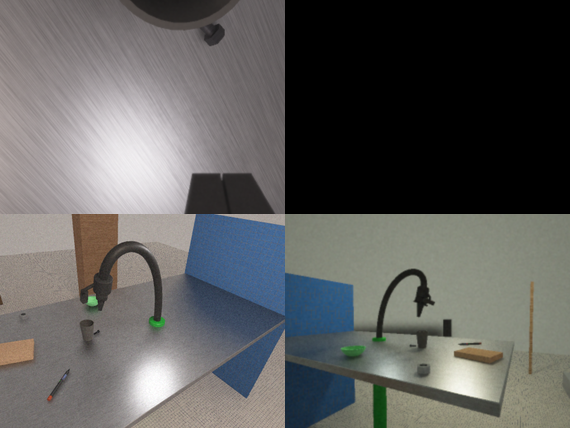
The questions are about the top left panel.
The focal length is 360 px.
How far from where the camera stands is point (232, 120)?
268mm

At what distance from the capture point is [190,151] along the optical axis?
10.68 inches

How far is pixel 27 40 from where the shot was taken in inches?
8.89

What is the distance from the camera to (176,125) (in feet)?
0.859

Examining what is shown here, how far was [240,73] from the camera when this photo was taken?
10.09 inches

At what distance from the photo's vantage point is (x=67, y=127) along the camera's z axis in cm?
24.8

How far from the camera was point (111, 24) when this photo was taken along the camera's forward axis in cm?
23.0

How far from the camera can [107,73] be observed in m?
0.240
